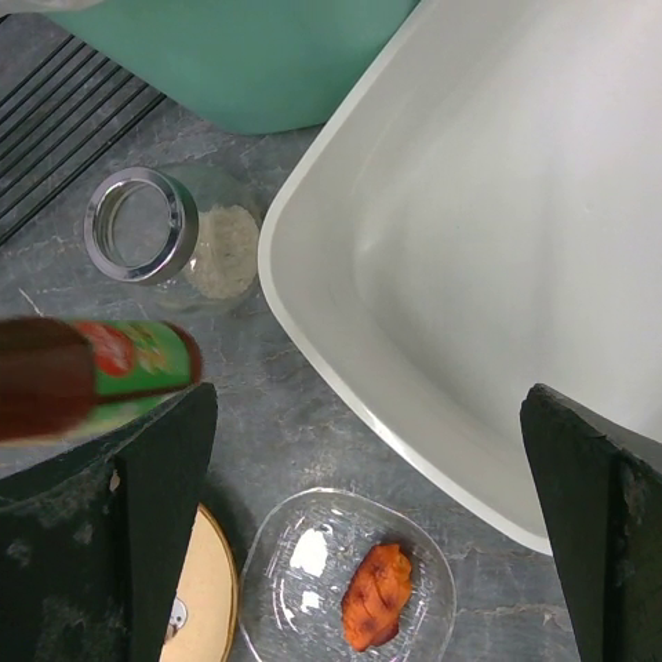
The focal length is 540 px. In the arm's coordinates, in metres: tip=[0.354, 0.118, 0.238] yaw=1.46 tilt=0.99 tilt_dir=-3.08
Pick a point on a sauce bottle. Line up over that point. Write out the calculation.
Sauce bottle: pixel (28, 378)
Where the gripper would land: (452, 386)
Gap right in the image ≈ -0.129 m
Gap up in the image ≈ 0.006 m
Image right, in the arm's axes = (cos(yaw), sin(yaw)) = (cos(1.46), sin(1.46)) = (0.111, 0.994)
Image up, in the arm's axes = (-sin(yaw), cos(yaw)) = (-0.994, 0.111)
Move = gap right * image right + gap up * image up = -0.129 * (0.111, 0.994) + 0.006 * (-0.994, 0.111) = (-0.020, -0.128) m
Goal = tip + move = (0.354, 0.118) + (-0.020, -0.128) = (0.334, -0.010) m
Distance to move = sqrt((-0.020)^2 + (-0.128)^2) = 0.130 m
Lined up already (within 0.02 m)? 0.130 >= 0.02, so no
